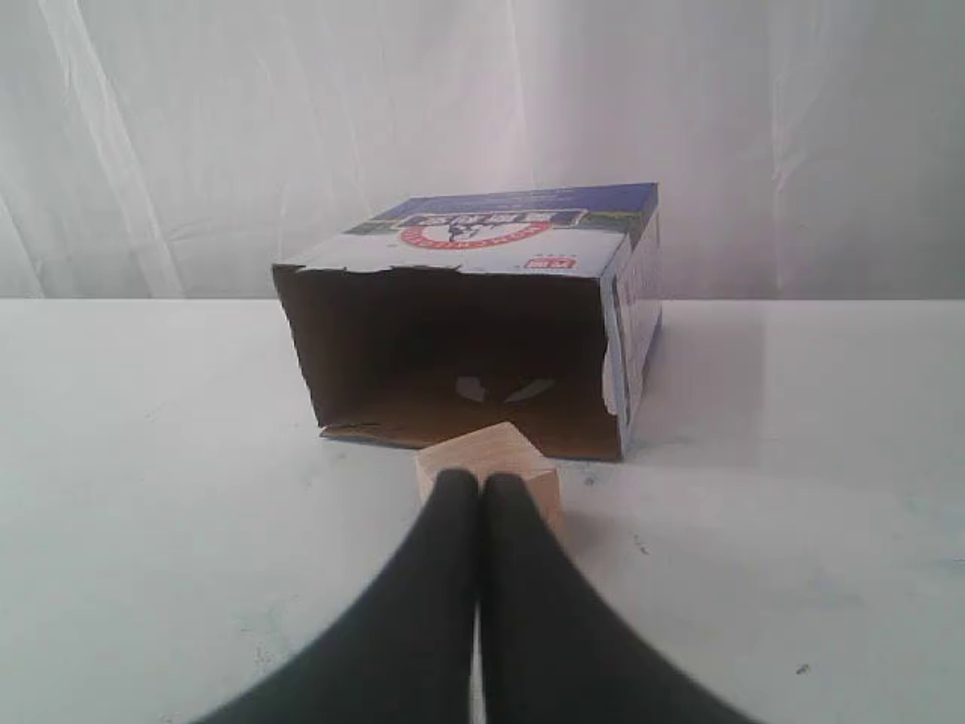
The gap between the jaw tips and the box at (496, 249) is about 38.9 cm.
